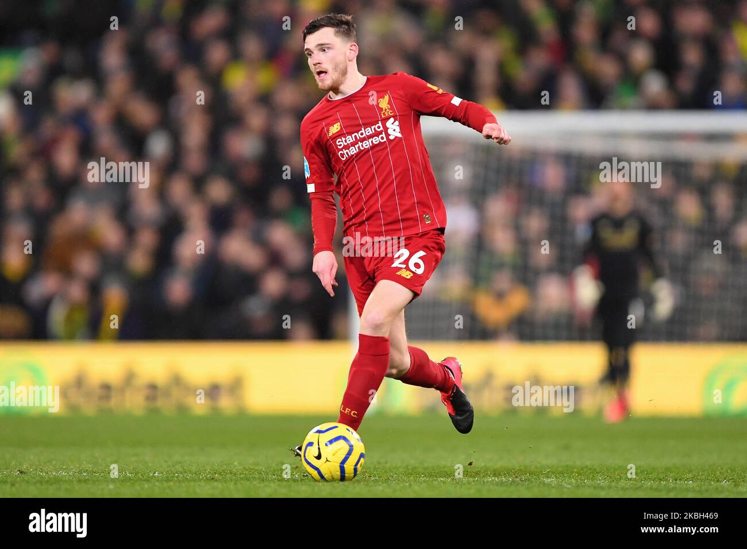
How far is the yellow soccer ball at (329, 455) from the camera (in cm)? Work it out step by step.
Opposite edges: (301, 452), (365, 452)
Real size ~ 31.1 cm
Size in the image = 365 - 301 = 64 px
Focal length ~ 1130 px
Distance from the camera = focal length * real size / size in the image = 1130 * 31.1 / 64 = 549.1 cm
